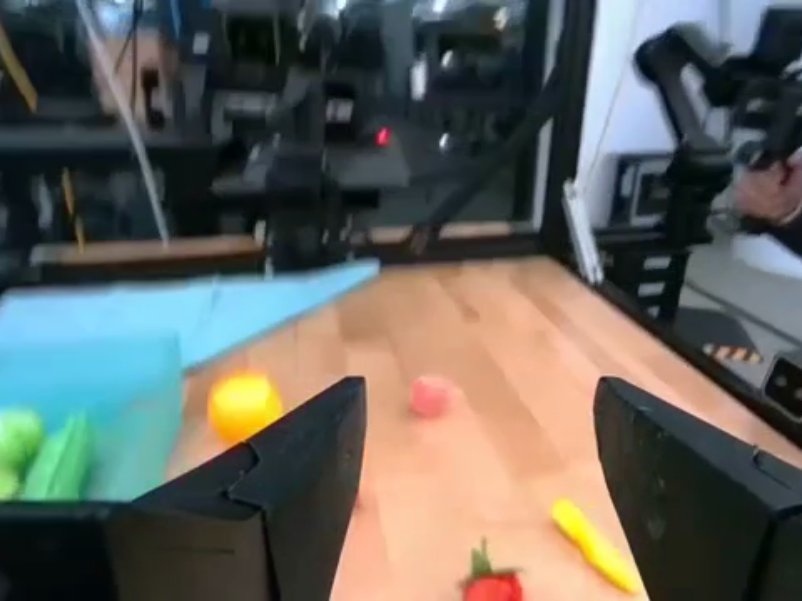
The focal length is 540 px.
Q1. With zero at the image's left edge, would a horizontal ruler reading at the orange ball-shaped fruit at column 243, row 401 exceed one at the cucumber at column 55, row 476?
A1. yes

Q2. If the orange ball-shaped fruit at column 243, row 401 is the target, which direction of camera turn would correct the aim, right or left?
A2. left

